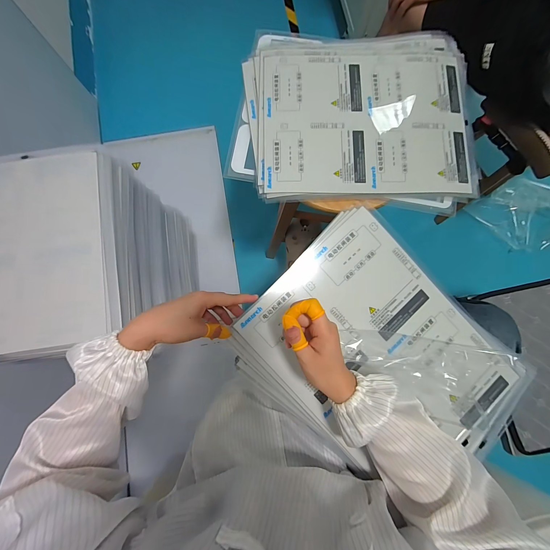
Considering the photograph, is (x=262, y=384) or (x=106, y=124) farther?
(x=106, y=124)

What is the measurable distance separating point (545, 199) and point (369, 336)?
1.291 metres

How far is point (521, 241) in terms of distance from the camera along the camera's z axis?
105.1 centimetres

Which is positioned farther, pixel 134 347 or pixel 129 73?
pixel 129 73

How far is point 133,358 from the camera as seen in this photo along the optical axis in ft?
0.997

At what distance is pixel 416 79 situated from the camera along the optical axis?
18.85 inches

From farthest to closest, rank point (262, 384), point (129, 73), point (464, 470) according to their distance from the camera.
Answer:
point (129, 73), point (262, 384), point (464, 470)

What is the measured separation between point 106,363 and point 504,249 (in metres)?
1.396

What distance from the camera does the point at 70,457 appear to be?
11.15 inches

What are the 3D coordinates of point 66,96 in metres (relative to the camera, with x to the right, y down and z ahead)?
(-0.721, -0.619, 0.896)

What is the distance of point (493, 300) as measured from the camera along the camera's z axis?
581mm

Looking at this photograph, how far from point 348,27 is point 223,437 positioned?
1.518 metres

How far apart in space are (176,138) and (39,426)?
3.943ft

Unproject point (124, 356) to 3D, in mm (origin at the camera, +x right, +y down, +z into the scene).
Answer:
(-173, 94, 298)

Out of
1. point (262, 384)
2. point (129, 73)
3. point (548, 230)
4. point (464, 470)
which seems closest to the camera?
point (464, 470)

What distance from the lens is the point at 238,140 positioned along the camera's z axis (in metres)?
0.481

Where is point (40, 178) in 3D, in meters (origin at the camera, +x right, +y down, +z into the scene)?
(-0.465, -0.192, 0.514)

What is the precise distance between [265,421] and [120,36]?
2180 mm

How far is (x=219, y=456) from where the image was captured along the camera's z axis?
0.374 m

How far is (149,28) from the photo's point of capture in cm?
158.7

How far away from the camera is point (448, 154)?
46.5 cm

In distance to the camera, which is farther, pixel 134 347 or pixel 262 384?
pixel 262 384

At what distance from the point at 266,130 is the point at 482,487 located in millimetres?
595
